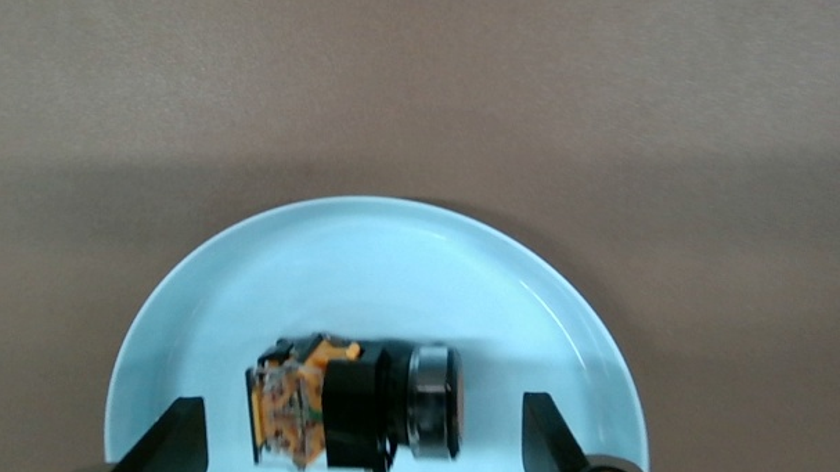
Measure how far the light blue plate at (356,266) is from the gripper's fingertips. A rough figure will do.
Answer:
My estimate: 2 inches.
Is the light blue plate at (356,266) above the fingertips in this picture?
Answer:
Yes.
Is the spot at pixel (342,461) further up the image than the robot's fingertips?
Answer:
No.
